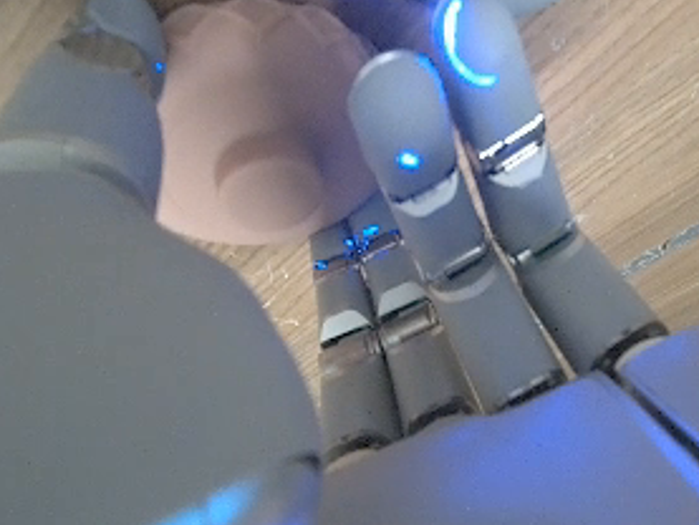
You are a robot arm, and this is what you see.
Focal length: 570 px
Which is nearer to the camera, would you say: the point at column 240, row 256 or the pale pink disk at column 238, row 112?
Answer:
the pale pink disk at column 238, row 112
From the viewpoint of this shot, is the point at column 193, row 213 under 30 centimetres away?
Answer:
yes
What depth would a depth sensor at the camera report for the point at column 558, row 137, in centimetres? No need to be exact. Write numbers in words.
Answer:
twenty centimetres
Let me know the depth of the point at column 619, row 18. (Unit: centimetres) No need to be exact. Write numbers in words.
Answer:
sixteen centimetres
